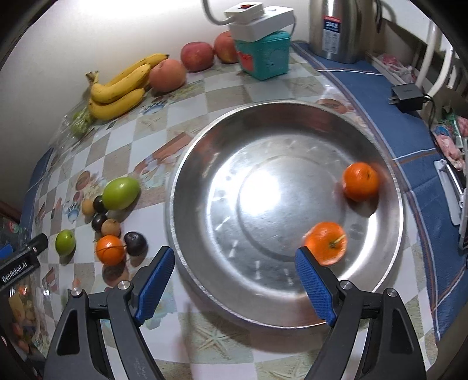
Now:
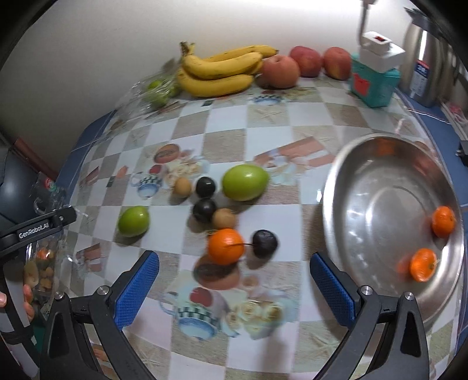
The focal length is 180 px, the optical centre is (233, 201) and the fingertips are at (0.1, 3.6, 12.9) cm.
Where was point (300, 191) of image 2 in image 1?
[166, 189]
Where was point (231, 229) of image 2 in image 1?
[111, 235]
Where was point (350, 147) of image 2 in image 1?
[205, 131]
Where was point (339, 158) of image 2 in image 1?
[190, 147]
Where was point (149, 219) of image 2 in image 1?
[74, 239]
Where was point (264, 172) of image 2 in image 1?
[137, 179]
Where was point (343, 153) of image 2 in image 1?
[196, 140]
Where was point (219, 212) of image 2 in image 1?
[104, 223]
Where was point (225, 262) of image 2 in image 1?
[109, 263]
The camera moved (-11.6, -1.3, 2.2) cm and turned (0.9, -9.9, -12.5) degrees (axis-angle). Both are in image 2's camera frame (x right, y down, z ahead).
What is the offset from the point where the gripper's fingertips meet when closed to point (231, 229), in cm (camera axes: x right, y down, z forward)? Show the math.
Same point in image 1: (111, 235)
Lens distortion: too large to triangulate
Depth by eye ≈ 16.6 cm
Right of the camera = (x - centre x) * depth / focal length = (231 - 233) * 16.6 / 180 = -0.2 cm
Down from the camera = (y - centre y) * depth / focal length = (229 - 201) * 16.6 / 180 = 2.6 cm
Offset = (right, down, depth) - fingertips = (-0.2, 2.6, 16.6) - (0.1, 3.6, 12.9) = (-0.3, -1.0, 3.7) cm
Would closing now pinch that exact spot? no
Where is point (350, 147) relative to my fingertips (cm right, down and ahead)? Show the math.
Same point in image 1: (205, 131)
Lens distortion: too large to triangulate
Depth by eye ≈ 16.4 cm
Right of the camera ≈ 13.2 cm
Down from the camera ≈ -6.0 cm
Offset = (right, down, depth) - fingertips = (13.2, -6.0, 16.4) - (0.1, 3.6, 12.9) = (13.1, -9.6, 3.5) cm
Would closing now pinch that exact spot? no
